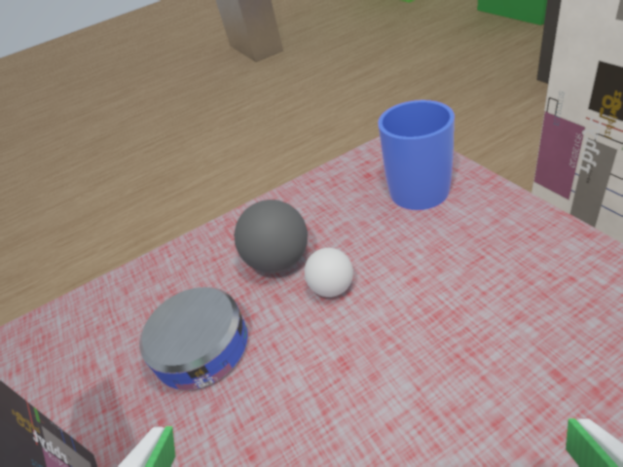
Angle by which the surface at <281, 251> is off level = 78 degrees
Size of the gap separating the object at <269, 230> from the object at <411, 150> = 4in
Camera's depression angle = 42 degrees
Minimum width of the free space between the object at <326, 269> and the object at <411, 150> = 4in
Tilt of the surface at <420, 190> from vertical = 4 degrees
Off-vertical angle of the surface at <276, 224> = 53 degrees
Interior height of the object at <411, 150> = 3in
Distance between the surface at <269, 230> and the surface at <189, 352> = 5in
